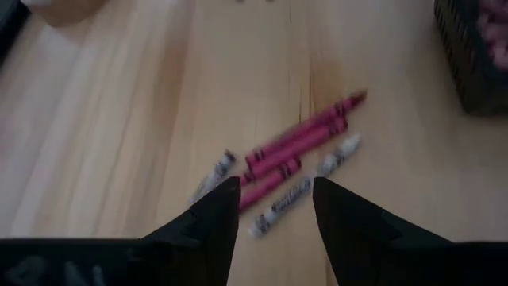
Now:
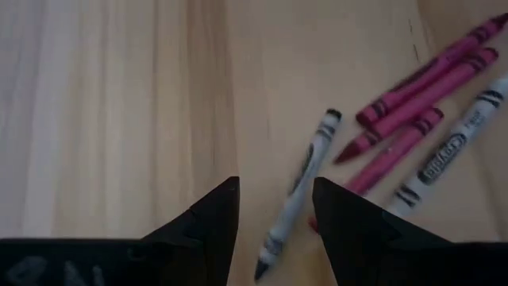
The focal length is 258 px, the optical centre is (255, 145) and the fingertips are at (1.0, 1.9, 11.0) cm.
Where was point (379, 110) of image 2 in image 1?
[257, 155]
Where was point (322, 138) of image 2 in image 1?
[214, 172]
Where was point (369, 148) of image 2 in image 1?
[246, 184]
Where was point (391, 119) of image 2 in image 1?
[263, 164]
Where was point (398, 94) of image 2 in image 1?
[272, 145]
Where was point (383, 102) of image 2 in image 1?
[261, 150]
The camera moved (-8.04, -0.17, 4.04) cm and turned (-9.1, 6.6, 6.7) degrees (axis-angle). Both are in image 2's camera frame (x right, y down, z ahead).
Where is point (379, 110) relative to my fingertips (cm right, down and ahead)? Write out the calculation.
In image 1: (257, 155)
Lens distortion: small
Corrected for the turn = (257, 155) rotated by (9.1, -6.6, -6.7) degrees = (226, 115)
Shift in x = 226 - 379 = -153 px
Pixels from centre = 226 - 255 = -29 px
Depth = (focal length * move right - pixels from centre * move ahead) / shift = (258 * (-8.04) - (-29) * 4.04) / (-153) = (-2074.32 - (-117.16)) / (-153) = -1957.16 / (-153) = 12.8 cm
Right of the camera = (x - centre x) * depth / focal length = (379 - 255) * 12.8 / 258 = 6.2 cm
Down from the camera = (y - centre y) * depth / focal length = (110 - 145) * 12.8 / 258 = -1.7 cm
From the fingertips = (right, down, depth) - fingertips = (6.2, -1.7, 12.8) - (1.0, 1.9, 11.0) = (5.2, -3.6, 1.8) cm
Between the fingers? no
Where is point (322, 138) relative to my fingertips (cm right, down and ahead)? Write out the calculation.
In image 1: (214, 172)
Lens distortion: small
Corrected for the turn = (214, 172) rotated by (9.1, -6.6, -6.7) degrees = (184, 138)
Shift in x = 184 - 322 = -138 px
Pixels from centre = 184 - 255 = -71 px
Depth = (focal length * move right - pixels from centre * move ahead) / shift = (258 * (-8.04) - (-71) * 4.04) / (-138) = (-2074.32 - (-286.84)) / (-138) = -1787.48 / (-138) = 13.0 cm
Right of the camera = (x - centre x) * depth / focal length = (322 - 255) * 13.0 / 258 = 3.4 cm
Down from the camera = (y - centre y) * depth / focal length = (138 - 145) * 13.0 / 258 = -0.4 cm
From the fingertips = (right, down, depth) - fingertips = (3.4, -0.4, 13.0) - (1.0, 1.9, 11.0) = (2.4, -2.3, 2.0) cm
Between the fingers? no
